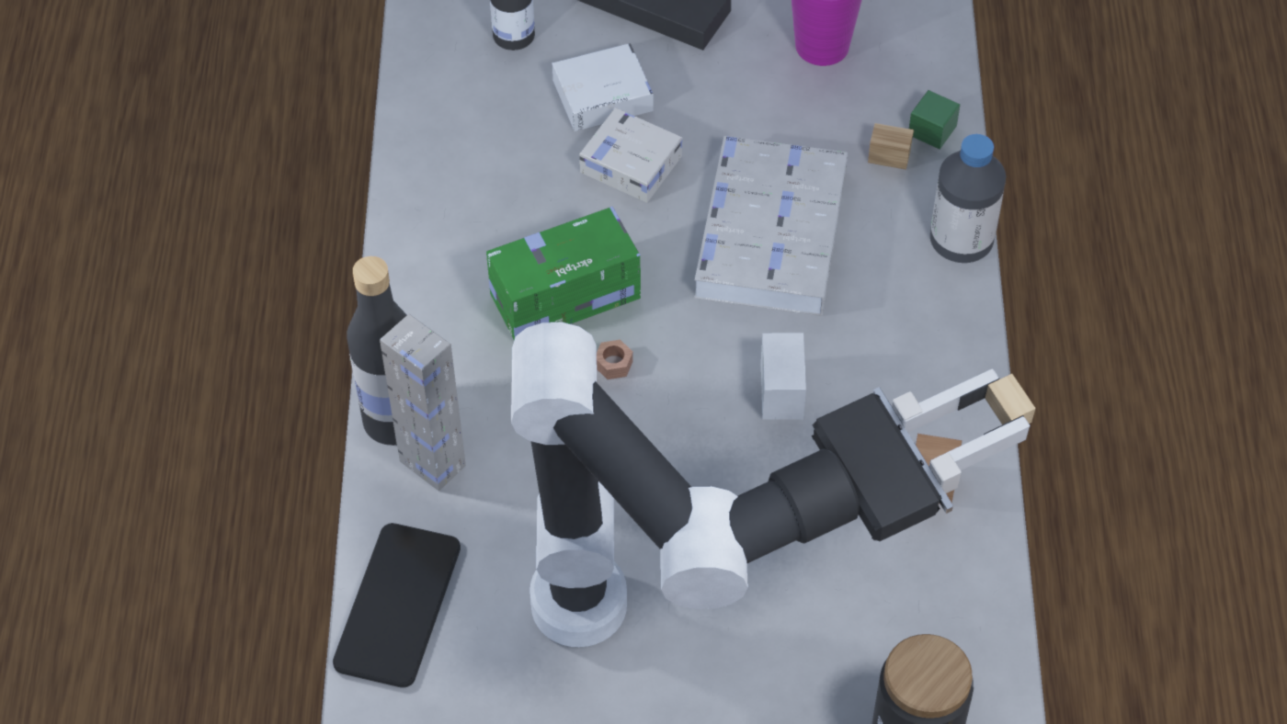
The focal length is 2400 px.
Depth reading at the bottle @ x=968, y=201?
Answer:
approx. 2.27 meters
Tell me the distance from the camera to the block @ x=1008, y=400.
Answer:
approx. 1.86 meters
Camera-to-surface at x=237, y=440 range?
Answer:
approx. 3.15 meters
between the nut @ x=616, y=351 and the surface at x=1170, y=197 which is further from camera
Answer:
the surface at x=1170, y=197
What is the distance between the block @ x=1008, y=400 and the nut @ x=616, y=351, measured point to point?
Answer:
approx. 0.52 meters
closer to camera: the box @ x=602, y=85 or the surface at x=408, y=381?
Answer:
the surface at x=408, y=381
